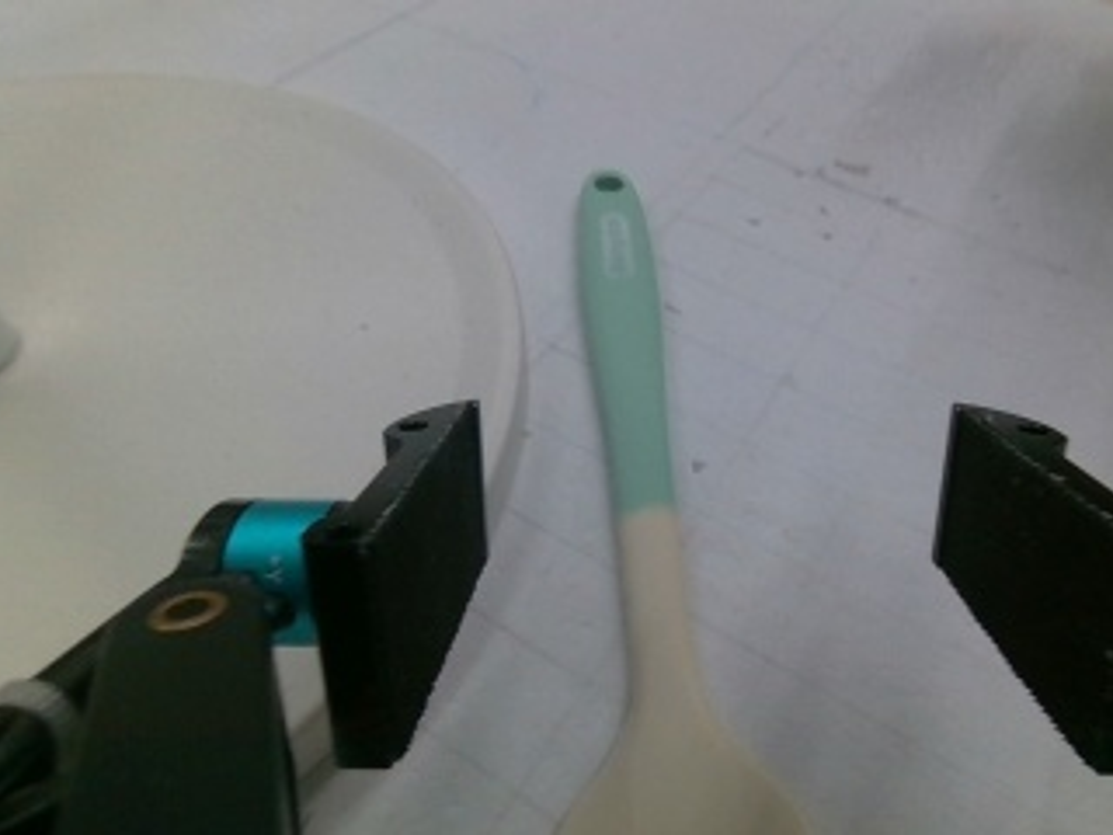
Width-wise, the mint-green handle at x=617, y=262 comes in at 1.6cm.
The vector from the mint-green handle at x=617, y=262 to the spoon at x=679, y=784 has a length of 11.3cm.
Of the spoon at x=679, y=784 and the mint-green handle at x=617, y=262, the one in front from the camera's view is the spoon.
